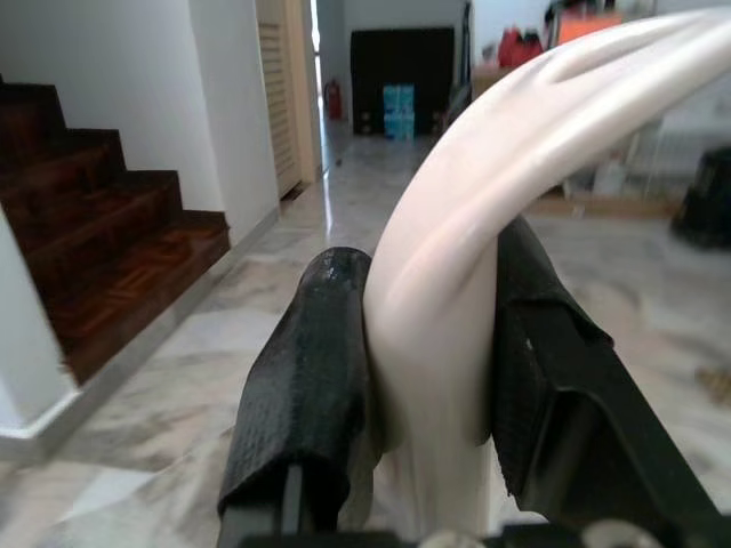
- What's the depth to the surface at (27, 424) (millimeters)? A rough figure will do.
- roughly 1005 millimeters
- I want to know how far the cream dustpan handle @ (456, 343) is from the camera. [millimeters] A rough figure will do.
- roughly 62 millimeters
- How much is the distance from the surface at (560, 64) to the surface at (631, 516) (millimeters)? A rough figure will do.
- roughly 73 millimeters
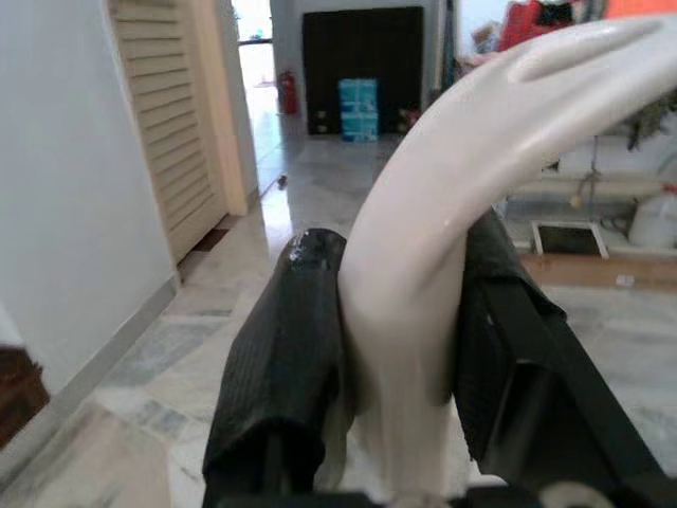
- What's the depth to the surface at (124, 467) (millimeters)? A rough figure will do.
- roughly 912 millimeters
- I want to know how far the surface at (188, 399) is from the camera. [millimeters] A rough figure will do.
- roughly 1071 millimeters
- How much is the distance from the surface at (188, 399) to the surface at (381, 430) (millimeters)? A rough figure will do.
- roughly 1123 millimeters
